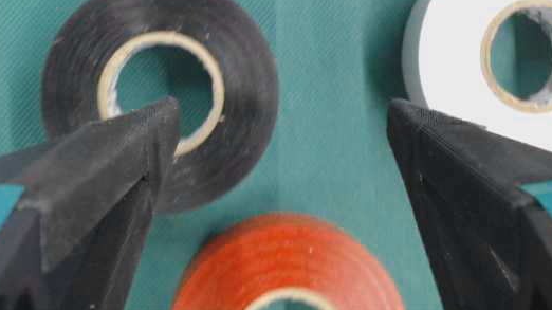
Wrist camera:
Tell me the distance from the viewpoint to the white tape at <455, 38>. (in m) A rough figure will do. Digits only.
0.21
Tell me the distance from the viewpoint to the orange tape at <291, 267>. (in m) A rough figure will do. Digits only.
0.20
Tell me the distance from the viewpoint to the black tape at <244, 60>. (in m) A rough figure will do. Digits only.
0.20
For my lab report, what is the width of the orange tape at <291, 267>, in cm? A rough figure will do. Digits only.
3
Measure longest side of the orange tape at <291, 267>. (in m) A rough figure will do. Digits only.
0.06
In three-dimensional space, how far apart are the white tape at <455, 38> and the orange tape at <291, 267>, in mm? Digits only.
86
